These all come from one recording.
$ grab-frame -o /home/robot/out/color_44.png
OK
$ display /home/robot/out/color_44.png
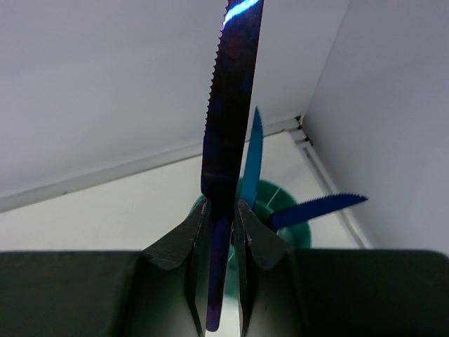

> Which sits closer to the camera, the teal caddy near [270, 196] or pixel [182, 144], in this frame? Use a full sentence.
For the teal caddy near [270, 196] versus pixel [182, 144], closer to the camera is the teal caddy near [270, 196].
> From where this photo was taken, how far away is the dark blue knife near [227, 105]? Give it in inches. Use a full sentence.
Relative to the camera, the dark blue knife near [227, 105] sits at a depth of 4.9 inches.
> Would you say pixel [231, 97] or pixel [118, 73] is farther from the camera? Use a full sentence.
Given pixel [231, 97] and pixel [118, 73], the farther one from the lens is pixel [118, 73].
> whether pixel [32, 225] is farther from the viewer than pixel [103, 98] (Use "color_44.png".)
yes
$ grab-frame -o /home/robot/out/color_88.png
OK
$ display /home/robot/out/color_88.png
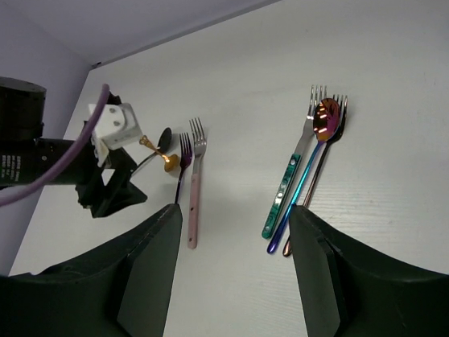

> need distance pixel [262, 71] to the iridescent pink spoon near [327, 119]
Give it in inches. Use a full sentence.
The distance from pixel [262, 71] to the iridescent pink spoon near [327, 119] is 6.8 inches.
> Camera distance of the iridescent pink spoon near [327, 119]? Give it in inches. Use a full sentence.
From where the picture was taken, the iridescent pink spoon near [327, 119] is about 15.3 inches away.
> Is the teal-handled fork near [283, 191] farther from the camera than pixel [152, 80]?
no
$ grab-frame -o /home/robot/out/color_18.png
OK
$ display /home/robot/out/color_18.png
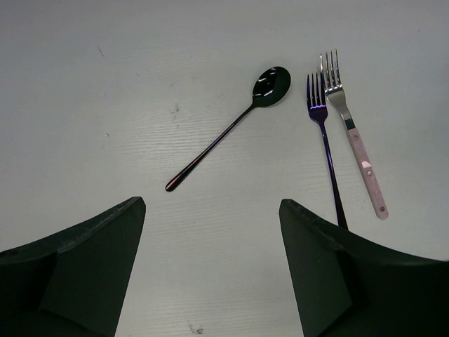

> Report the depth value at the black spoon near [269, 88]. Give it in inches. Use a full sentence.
The black spoon near [269, 88] has a depth from the camera of 13.2 inches.
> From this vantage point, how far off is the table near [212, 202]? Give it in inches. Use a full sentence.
The depth of the table near [212, 202] is 13.4 inches.
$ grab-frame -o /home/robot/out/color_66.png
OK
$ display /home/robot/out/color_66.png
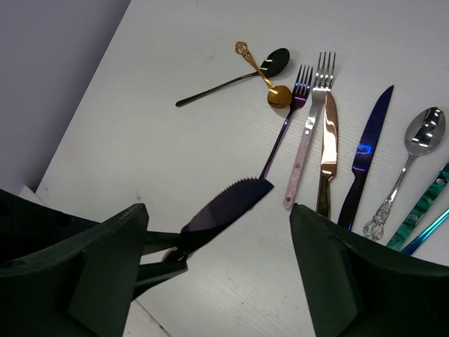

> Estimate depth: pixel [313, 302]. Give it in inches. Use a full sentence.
In camera coordinates, pixel [313, 302] has a depth of 4.5 inches.
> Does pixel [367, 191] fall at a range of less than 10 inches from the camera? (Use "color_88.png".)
no
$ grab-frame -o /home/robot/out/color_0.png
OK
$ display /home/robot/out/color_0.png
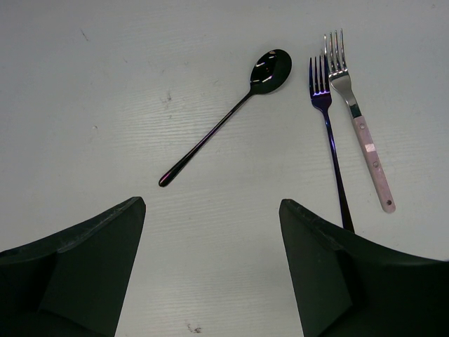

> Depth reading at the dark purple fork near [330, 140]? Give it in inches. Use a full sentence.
The depth at the dark purple fork near [330, 140] is 12.4 inches.
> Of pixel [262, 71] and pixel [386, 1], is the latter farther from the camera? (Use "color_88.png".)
no
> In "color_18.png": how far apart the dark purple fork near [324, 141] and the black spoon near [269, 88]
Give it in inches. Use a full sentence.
The actual distance between the dark purple fork near [324, 141] and the black spoon near [269, 88] is close to 3.7 inches.
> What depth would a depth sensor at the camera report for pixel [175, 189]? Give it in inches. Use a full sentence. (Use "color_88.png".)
Pixel [175, 189] is at a depth of 20.6 inches.
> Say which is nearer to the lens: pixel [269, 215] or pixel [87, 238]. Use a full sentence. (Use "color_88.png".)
In the comparison between pixel [269, 215] and pixel [87, 238], the closer to the camera is pixel [269, 215].
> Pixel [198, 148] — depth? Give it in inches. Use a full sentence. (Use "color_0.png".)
Looking through the camera, pixel [198, 148] is about 12.7 inches away.
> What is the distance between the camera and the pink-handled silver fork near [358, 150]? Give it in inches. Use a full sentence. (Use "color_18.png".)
The range from the camera to the pink-handled silver fork near [358, 150] is 13.1 inches.
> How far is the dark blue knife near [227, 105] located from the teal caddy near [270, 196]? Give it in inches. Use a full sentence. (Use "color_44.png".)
Measured in 3D, the distance from the dark blue knife near [227, 105] to the teal caddy near [270, 196] is 9.5 inches.
